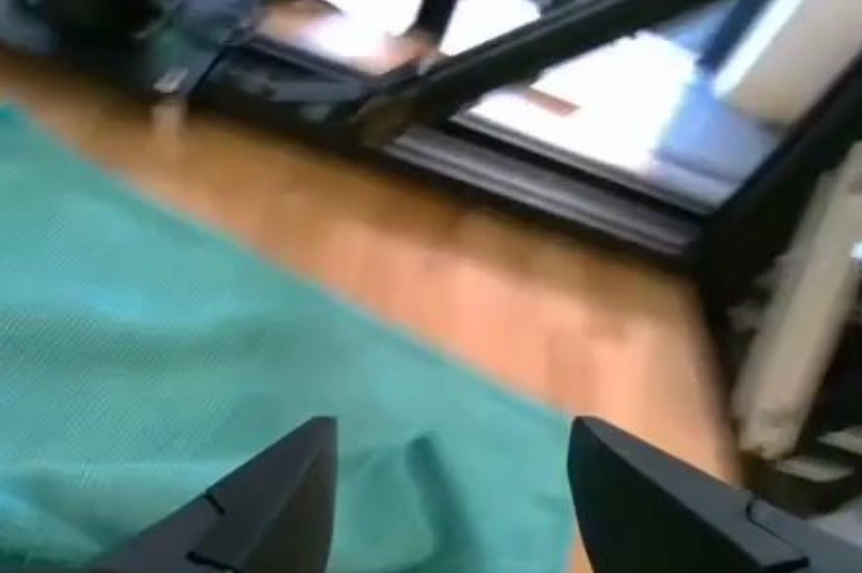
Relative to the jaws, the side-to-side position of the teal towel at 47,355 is 13.2 centimetres left.
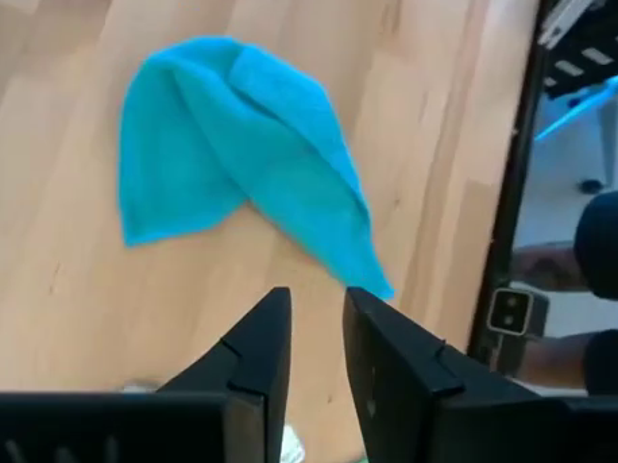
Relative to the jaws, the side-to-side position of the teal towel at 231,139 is 5.1 centimetres left.
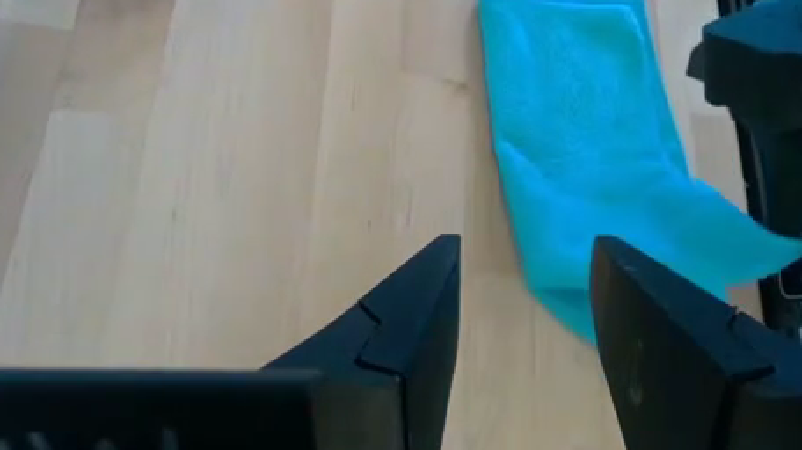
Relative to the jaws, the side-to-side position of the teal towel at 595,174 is 7.2 centimetres right.
